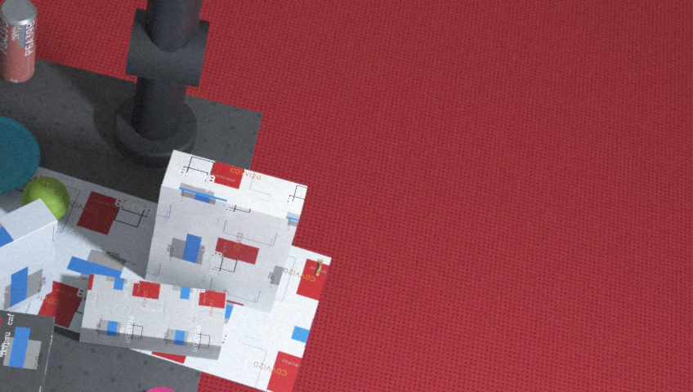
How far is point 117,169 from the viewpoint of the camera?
2.144 meters

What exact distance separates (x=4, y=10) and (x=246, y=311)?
0.545m

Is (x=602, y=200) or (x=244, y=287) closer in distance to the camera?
(x=244, y=287)

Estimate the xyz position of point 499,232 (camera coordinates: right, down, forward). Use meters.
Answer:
(0.307, 0.073, 2.997)

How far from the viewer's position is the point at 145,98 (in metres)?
2.078

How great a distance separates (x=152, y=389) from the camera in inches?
75.90

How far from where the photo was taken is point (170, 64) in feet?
6.553

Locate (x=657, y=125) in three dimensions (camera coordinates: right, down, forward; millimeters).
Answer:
(677, -154, 3257)

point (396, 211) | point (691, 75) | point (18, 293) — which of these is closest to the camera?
point (18, 293)

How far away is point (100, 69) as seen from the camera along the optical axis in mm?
3038

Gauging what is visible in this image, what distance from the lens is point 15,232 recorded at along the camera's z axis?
1848 millimetres

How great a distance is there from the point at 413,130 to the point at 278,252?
121.2 cm

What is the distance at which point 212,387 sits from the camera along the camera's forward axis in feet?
8.736

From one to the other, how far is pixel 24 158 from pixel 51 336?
0.318m

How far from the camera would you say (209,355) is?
6.507 ft

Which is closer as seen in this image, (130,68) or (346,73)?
(130,68)

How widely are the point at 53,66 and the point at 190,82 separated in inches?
12.19

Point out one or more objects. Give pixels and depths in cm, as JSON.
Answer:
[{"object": "can", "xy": [17, 40], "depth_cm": 212.0}]
